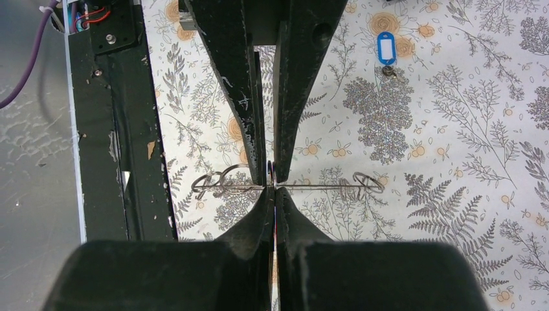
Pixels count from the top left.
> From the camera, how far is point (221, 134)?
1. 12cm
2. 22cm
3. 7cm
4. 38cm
4
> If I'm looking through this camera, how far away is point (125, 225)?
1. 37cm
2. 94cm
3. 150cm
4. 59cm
1
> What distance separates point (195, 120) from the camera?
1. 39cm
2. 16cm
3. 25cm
1
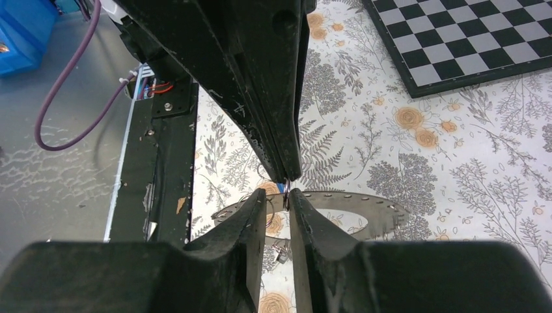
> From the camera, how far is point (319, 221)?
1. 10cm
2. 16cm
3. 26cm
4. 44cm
1
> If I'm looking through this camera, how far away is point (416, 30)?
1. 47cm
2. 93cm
1
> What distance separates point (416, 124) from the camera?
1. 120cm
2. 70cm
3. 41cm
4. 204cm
3
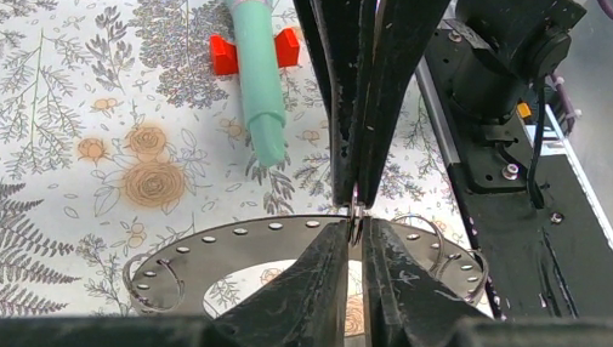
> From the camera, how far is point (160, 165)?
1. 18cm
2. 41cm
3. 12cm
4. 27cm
2
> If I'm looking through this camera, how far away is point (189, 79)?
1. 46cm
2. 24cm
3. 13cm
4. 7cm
1
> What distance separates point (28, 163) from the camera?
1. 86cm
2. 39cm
2
